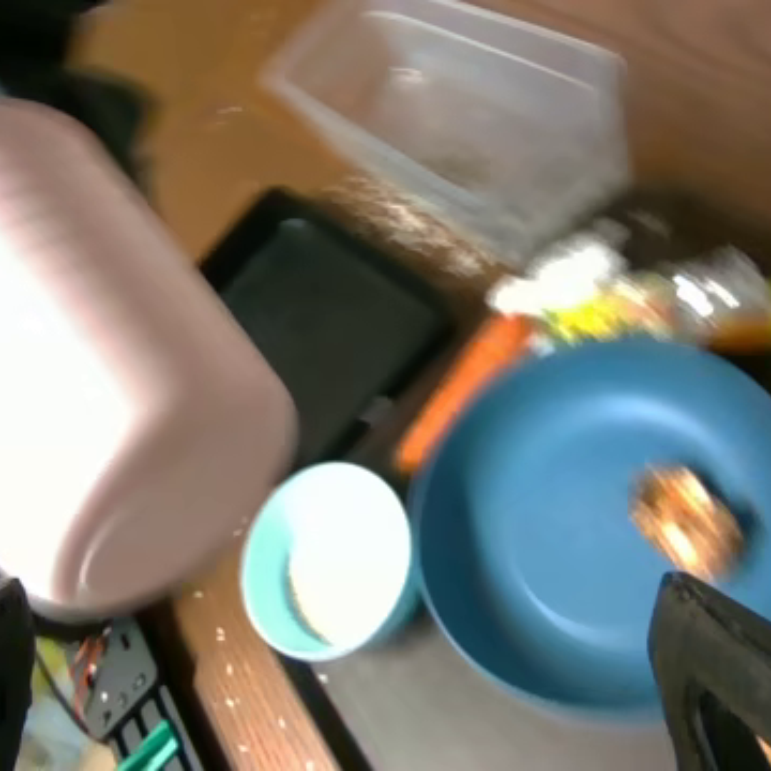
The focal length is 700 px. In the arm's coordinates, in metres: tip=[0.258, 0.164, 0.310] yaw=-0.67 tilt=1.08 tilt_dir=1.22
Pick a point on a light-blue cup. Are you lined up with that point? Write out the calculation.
Light-blue cup: at (337, 500)
Where the gripper would land if it went straight down: (689, 769)
Offset right in the image ≈ -0.176 m
Offset up in the image ≈ 0.161 m
Image right, in the arm's axes = (cos(yaw), sin(yaw)) = (cos(-0.67), sin(-0.67)) = (0.784, -0.621)
Image up, in the arm's axes = (-sin(yaw), cos(yaw)) = (0.621, 0.784)
Move = offset right × image right + offset up × image up = -0.176 × (0.784, -0.621) + 0.161 × (0.621, 0.784) = (-0.038, 0.236) m
New position = tip + move = (0.258, 0.164) + (-0.038, 0.236) = (0.220, 0.400) m
Length of the move = √((-0.038)² + 0.236²) = 0.239 m
Lined up (within 0.02 m)? 0.239 ≥ 0.02, so no
